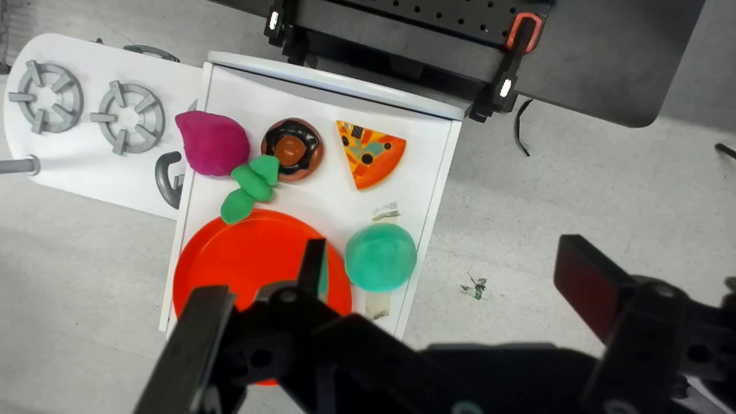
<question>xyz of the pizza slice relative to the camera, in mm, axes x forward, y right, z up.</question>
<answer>[397, 6, 51]</answer>
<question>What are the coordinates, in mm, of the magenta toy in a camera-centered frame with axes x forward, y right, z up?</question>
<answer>[381, -139, 57]</answer>
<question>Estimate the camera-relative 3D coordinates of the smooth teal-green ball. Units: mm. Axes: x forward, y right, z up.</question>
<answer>[369, 12, -44]</answer>
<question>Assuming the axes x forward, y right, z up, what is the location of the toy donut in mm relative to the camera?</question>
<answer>[394, -70, 54]</answer>
